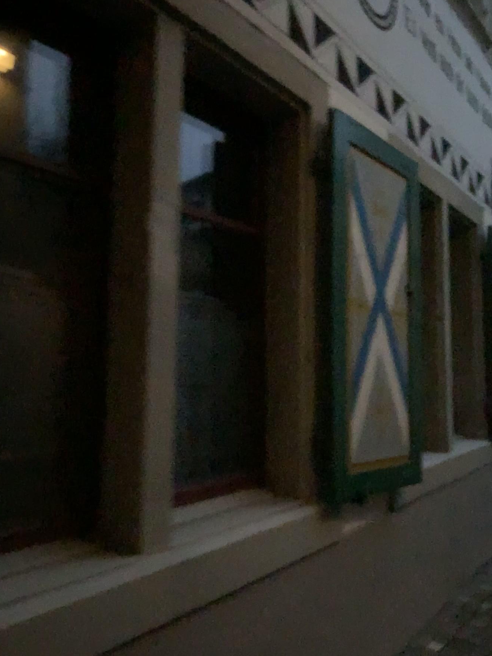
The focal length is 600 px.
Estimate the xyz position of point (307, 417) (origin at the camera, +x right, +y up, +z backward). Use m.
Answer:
(0.23, -0.34, -2.28)

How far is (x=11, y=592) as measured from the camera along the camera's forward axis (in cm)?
131

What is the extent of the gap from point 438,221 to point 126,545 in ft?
9.74

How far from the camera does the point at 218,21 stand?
1902mm

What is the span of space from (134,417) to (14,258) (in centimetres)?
52

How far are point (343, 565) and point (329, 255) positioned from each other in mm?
1235

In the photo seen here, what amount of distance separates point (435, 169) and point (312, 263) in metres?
1.75

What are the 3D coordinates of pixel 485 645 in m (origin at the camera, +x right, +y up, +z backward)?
(1.14, -1.51, -2.90)

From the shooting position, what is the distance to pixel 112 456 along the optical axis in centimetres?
166

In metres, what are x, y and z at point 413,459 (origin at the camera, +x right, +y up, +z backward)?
(0.77, -0.60, -2.78)

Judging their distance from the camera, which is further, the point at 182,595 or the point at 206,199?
the point at 206,199

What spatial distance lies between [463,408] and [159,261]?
3246mm

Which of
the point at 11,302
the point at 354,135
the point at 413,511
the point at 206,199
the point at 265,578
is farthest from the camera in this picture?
the point at 413,511

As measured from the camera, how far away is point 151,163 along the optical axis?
1692 mm

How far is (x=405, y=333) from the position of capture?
9.56 ft

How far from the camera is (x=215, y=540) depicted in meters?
1.78

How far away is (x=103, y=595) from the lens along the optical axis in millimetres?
1419

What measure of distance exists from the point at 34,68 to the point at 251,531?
1.70 meters

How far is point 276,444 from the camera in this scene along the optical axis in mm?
2299

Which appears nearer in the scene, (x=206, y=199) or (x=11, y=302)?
(x=11, y=302)

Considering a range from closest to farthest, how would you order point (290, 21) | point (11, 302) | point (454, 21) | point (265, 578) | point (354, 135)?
point (11, 302), point (265, 578), point (290, 21), point (354, 135), point (454, 21)

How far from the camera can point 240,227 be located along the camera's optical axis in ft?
8.04

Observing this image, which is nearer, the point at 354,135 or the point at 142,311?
the point at 142,311
